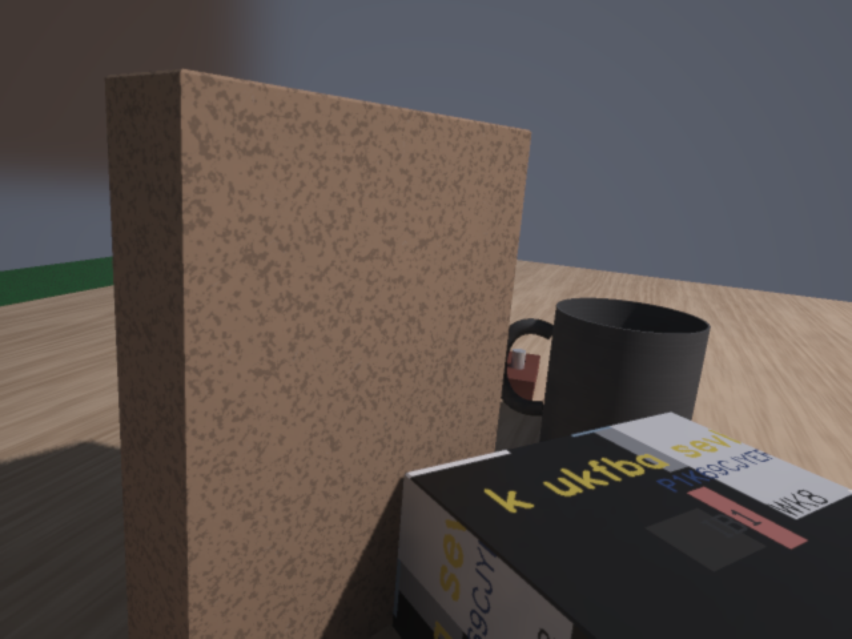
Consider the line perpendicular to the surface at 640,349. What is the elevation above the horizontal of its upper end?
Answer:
0°.
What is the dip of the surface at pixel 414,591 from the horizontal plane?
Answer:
90°.
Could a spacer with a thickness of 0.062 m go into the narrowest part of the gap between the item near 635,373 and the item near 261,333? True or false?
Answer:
True.
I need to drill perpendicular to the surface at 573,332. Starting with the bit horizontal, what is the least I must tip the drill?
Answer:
0°.
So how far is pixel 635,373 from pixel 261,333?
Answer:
0.231 m.
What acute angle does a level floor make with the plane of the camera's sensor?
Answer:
76°.
